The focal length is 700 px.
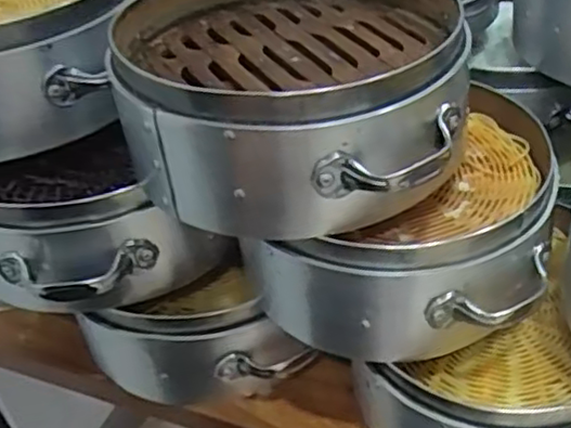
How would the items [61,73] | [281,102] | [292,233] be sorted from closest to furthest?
[281,102], [292,233], [61,73]

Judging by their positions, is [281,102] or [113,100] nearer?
[281,102]

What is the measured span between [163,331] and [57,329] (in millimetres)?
133

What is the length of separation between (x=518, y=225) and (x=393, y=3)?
0.567ft

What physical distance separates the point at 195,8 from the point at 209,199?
0.16 m

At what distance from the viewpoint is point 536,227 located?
1.193 feet

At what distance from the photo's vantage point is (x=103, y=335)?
0.46 meters

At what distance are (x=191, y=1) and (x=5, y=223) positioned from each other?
17.0 cm

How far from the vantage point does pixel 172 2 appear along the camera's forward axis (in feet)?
1.43

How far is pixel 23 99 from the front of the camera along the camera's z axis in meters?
0.42

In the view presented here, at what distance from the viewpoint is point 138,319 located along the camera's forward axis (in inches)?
17.27

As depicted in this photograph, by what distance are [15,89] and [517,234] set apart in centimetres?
28.9

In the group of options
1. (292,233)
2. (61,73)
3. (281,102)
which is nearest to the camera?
(281,102)

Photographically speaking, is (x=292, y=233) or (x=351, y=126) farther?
(x=292, y=233)

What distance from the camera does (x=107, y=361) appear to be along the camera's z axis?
1.568 feet

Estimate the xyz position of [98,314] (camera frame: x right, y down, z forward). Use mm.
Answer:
(-110, 60, 445)

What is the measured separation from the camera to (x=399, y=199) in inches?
13.39

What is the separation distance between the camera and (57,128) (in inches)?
17.22

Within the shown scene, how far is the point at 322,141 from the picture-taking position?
12.43 inches

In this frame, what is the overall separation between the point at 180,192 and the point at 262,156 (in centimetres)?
5.8

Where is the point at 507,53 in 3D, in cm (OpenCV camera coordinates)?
(18.4, -13.3, 55.5)

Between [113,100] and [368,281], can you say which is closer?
[368,281]

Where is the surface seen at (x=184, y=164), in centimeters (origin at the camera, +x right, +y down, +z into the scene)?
(-4.6, -2.4, 34.3)
